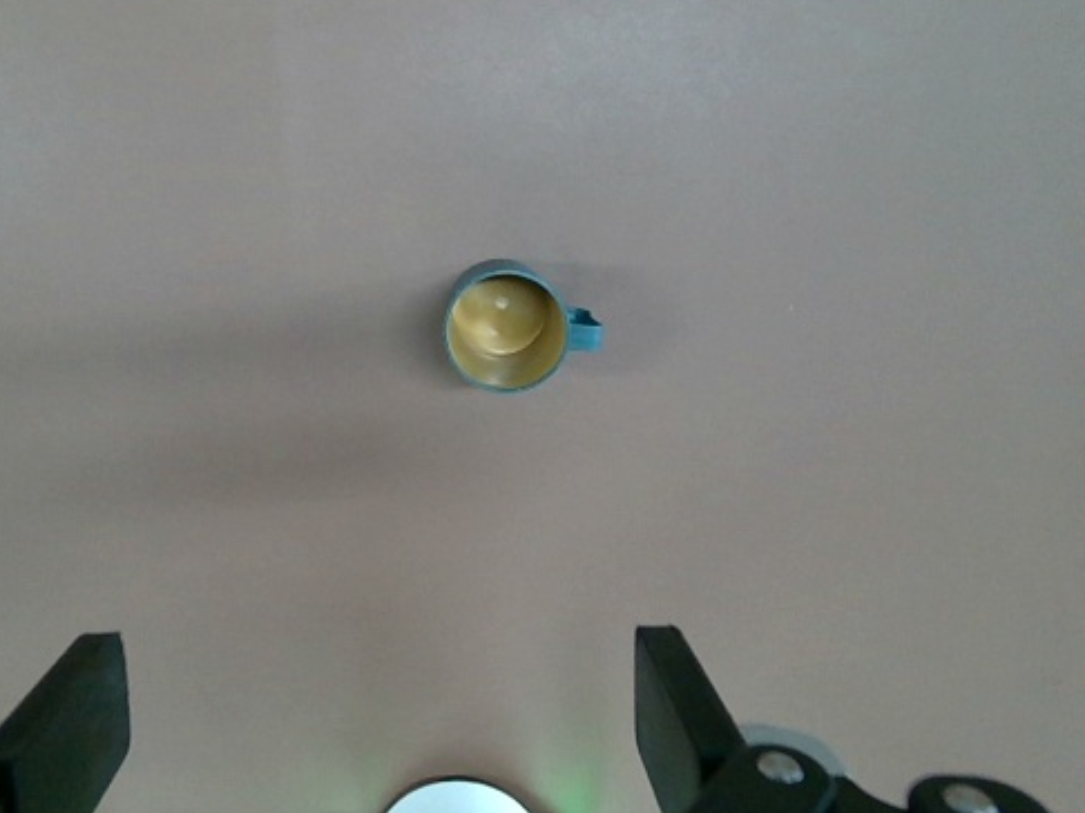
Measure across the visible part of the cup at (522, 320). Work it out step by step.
Actual span ≈ 9.2 cm
Endpoints: (474, 383), (551, 284)
Span in pixels = √((551 - 474)² + (383 - 284)²) = 125 px
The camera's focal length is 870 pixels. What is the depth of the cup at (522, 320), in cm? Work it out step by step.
Depth = focal length × actual span / span in pixels = 870 × 9.2 / 125 = 64.0 cm
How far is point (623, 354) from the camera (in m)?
0.66
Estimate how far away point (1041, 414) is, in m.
0.66
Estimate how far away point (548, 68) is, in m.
0.62
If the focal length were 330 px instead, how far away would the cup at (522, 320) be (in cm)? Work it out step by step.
Depth = focal length × actual span / span in pixels = 330 × 9.2 / 125 = 24.3 cm
